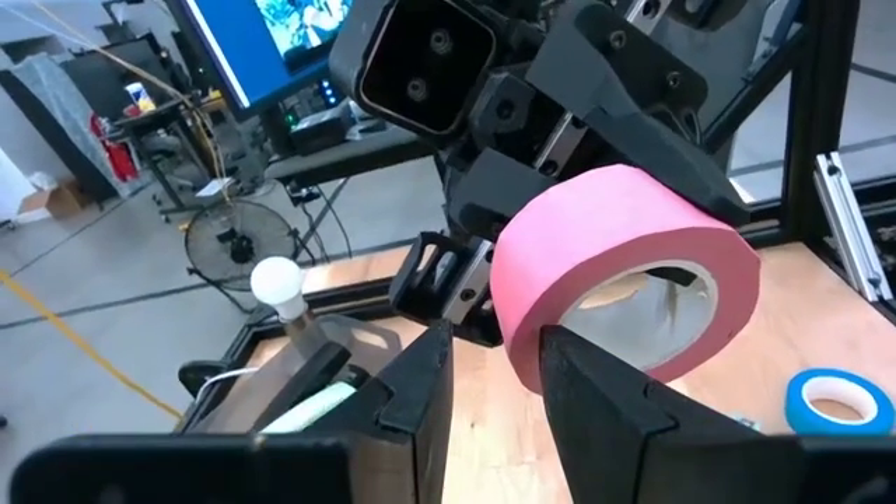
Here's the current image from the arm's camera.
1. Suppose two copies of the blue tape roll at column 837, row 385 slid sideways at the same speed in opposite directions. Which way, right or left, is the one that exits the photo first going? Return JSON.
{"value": "right"}
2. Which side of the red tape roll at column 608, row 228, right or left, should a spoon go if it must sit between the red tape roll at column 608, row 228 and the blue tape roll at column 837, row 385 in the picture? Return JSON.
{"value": "right"}
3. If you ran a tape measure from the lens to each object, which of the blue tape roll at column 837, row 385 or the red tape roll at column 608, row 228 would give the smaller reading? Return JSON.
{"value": "the red tape roll"}
